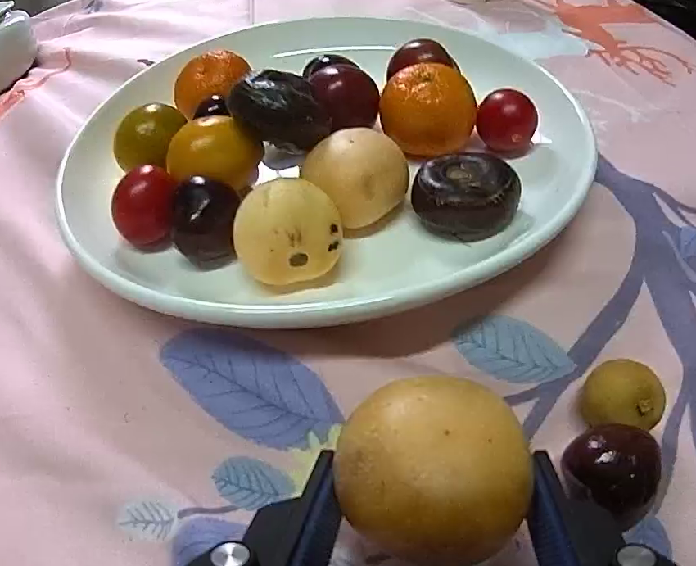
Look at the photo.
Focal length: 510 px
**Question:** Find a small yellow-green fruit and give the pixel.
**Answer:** (x=622, y=393)

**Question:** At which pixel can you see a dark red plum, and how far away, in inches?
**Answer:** (x=612, y=471), 4.5 inches

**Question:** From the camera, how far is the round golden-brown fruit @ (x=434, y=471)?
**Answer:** Looks like 3.7 inches.

